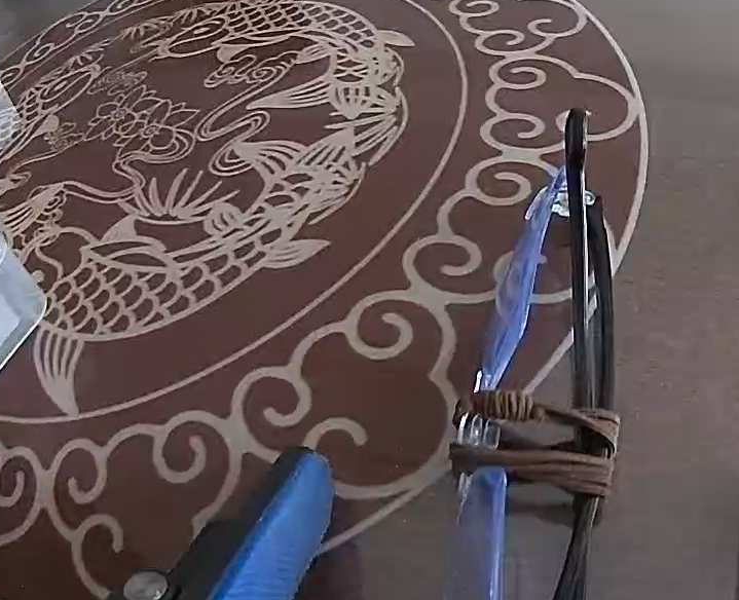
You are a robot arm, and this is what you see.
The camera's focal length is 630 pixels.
1. between pixel (185, 52) and pixel (671, 186) which is further from camera
pixel (185, 52)
2. Give the depth of pixel (560, 120) relative to the camera. In centimeters, please.
17.9 centimeters
3. Say the depth of pixel (568, 385). In centimeters, please.
12.8 centimeters
4. From pixel (601, 194), how far is pixel (568, 385)? In centimeters, please.
5.8 centimeters
5. Which object lies further away from the lens, pixel (601, 194) or pixel (509, 540)?
pixel (601, 194)
